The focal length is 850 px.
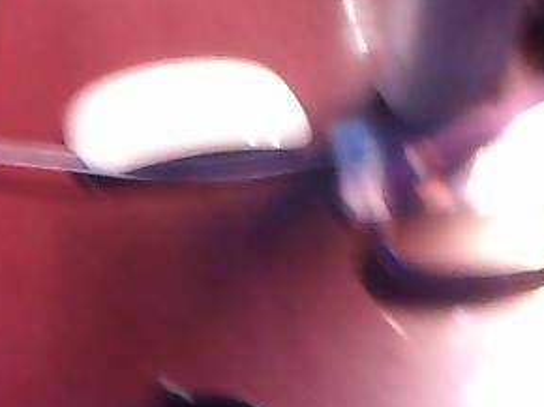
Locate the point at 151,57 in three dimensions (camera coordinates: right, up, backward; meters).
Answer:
(-0.069, 0.083, -0.495)

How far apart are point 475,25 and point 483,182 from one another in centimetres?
7.0

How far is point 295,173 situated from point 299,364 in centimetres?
11.7

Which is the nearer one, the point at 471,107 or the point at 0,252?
the point at 0,252

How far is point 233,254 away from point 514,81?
17.6 cm

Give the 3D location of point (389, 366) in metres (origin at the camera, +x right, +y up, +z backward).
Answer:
(0.044, -0.061, -0.319)

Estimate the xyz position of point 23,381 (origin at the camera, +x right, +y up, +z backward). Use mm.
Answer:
(-95, -68, -317)

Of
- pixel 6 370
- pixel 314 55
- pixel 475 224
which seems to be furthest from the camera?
pixel 314 55

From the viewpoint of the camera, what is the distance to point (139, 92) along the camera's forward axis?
1.493 feet

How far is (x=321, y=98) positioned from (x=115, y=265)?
0.502 feet

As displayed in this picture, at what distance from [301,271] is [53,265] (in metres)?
0.11

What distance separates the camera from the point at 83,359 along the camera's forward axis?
325 millimetres

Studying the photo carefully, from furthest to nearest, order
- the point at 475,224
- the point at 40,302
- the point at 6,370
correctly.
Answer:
the point at 475,224 → the point at 40,302 → the point at 6,370

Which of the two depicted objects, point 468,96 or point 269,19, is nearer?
point 468,96

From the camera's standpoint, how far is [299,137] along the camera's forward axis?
429 millimetres

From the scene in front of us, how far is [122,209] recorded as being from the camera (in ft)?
1.30

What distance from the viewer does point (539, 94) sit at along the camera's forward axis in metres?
0.43

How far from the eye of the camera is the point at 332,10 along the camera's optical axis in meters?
0.53

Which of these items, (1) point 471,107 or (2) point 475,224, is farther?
(1) point 471,107

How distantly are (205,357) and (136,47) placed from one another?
0.24 meters

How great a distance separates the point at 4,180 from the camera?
413 mm

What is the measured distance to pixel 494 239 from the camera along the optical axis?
0.37 m

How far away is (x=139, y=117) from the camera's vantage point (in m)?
0.43
